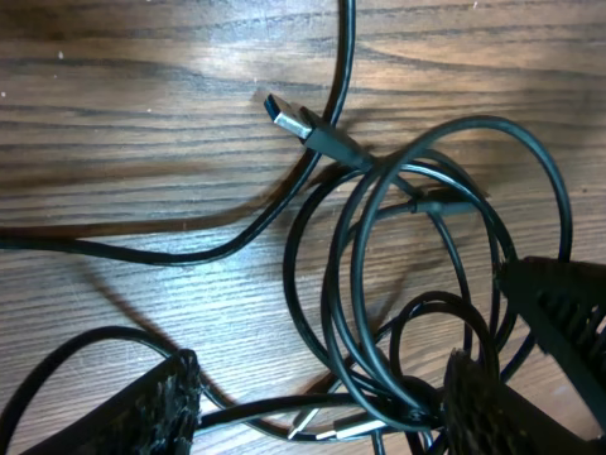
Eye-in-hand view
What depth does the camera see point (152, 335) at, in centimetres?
17.6 centimetres
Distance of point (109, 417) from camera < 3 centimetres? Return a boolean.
False
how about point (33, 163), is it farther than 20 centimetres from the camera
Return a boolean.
False
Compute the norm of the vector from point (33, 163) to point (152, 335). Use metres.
0.082 metres
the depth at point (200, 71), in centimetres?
13.0 centimetres
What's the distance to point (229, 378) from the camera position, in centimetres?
20.2 centimetres
